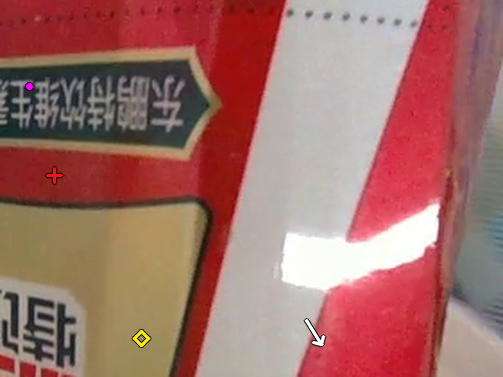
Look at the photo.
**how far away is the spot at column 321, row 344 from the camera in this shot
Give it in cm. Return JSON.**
{"answer_cm": 6.4}

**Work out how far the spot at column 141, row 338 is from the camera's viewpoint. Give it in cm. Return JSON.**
{"answer_cm": 6.2}

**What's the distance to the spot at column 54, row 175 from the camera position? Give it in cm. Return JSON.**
{"answer_cm": 6.3}

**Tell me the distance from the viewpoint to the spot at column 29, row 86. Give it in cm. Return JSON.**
{"answer_cm": 6.3}

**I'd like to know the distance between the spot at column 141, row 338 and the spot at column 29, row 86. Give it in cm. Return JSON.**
{"answer_cm": 2.5}

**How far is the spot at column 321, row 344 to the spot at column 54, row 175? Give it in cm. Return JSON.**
{"answer_cm": 2.9}

